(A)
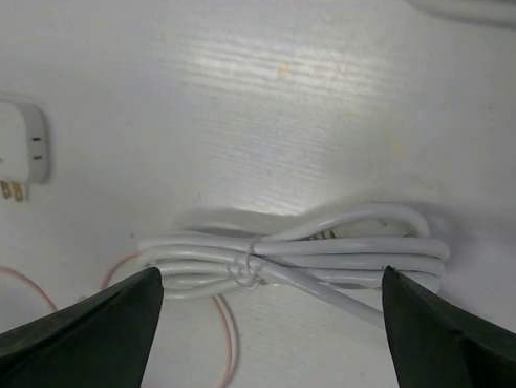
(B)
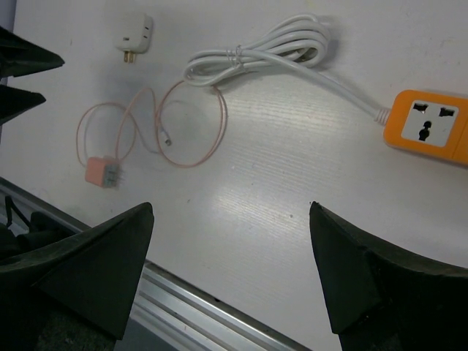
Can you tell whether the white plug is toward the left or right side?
left
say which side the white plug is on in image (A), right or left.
left
